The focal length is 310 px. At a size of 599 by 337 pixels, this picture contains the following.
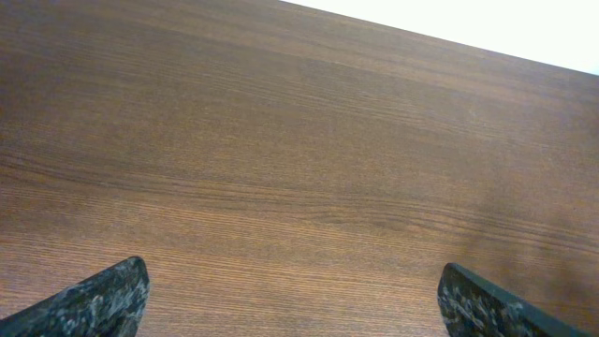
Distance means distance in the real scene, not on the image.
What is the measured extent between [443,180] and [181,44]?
42.0cm

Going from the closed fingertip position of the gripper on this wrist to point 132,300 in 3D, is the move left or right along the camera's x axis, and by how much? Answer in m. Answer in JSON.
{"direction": "left", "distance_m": 0.046}

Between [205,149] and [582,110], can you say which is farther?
[582,110]

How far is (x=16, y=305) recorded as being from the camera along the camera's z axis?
0.25m

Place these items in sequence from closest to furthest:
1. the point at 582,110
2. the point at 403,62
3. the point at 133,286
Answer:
the point at 133,286 → the point at 403,62 → the point at 582,110

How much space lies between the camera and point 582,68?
2.133 feet

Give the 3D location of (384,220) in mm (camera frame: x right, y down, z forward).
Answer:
(100, 61, 361)

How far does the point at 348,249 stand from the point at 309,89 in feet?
0.79

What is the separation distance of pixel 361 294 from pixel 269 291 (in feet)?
0.31

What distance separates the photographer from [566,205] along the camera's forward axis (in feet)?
1.44

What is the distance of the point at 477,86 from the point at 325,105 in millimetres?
310

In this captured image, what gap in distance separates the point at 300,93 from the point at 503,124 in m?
0.35

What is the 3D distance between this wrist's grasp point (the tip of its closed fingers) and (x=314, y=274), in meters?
0.23

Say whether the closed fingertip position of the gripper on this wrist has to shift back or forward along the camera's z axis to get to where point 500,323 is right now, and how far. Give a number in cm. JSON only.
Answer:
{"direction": "back", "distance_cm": 2.5}

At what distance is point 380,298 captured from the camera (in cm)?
31.2

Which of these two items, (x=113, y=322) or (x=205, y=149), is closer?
(x=113, y=322)

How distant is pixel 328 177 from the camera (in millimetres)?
376

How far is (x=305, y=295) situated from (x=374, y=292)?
7.4cm

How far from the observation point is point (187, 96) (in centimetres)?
39.5

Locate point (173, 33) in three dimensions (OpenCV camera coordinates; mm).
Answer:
(-190, -204, 452)

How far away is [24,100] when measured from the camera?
0.34m

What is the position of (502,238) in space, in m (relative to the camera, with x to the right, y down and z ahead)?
(0.257, 0.088, 0.384)

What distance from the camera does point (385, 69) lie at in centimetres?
51.4

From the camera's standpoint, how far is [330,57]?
1.639ft

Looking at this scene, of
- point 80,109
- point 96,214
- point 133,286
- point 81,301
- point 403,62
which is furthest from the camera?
point 403,62

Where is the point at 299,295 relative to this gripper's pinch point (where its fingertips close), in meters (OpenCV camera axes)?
(0.001, 0.090, 0.202)

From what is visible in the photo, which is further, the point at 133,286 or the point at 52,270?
the point at 52,270
